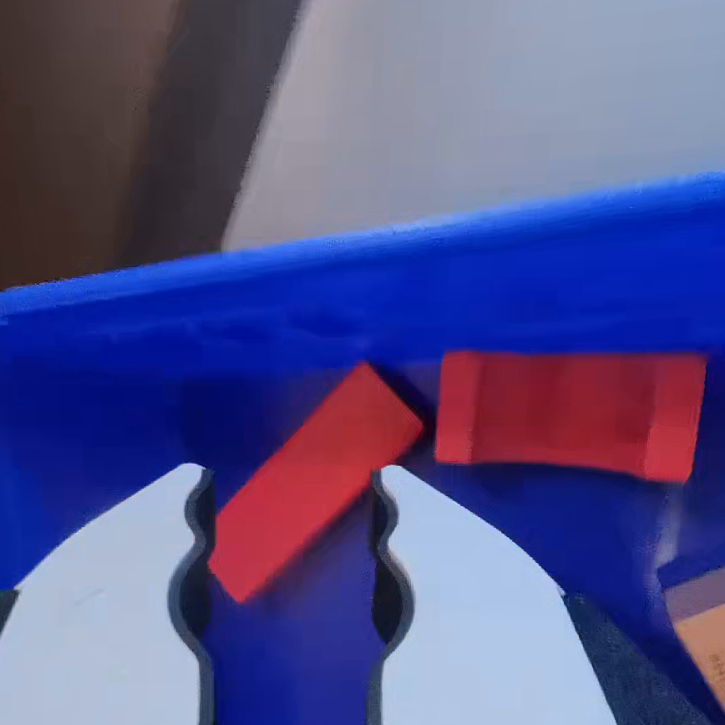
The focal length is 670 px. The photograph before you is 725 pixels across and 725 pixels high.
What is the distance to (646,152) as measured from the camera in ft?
0.672

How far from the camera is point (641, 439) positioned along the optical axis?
7.07 inches

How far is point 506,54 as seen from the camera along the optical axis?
218 mm

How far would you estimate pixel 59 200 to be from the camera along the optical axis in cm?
27.1

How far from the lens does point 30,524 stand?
0.183 metres

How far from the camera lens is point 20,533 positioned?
0.590ft

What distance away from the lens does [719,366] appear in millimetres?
192

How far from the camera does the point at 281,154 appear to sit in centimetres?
24.0
